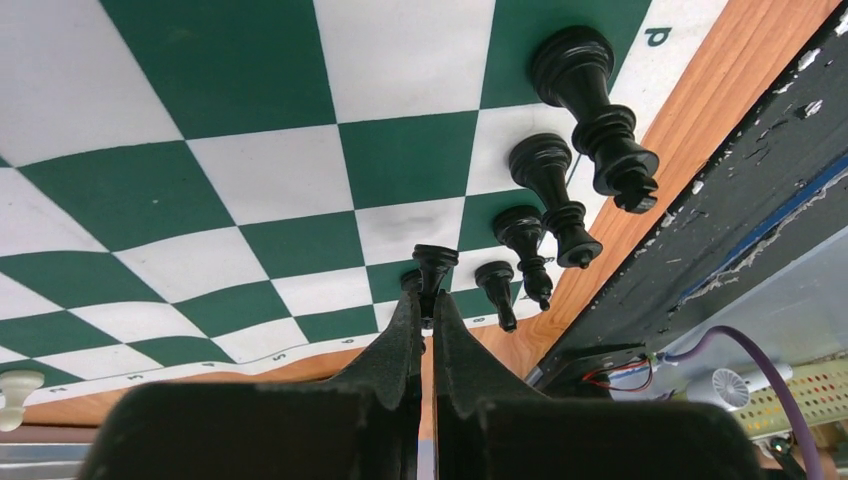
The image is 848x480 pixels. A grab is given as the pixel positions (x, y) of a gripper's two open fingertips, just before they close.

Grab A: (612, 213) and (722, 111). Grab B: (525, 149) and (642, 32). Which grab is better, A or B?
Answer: B

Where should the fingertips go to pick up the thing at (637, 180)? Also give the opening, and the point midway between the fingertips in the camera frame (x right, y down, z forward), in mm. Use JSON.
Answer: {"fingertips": [[511, 143], [672, 49]], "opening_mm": 38, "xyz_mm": [35, -33, 97]}

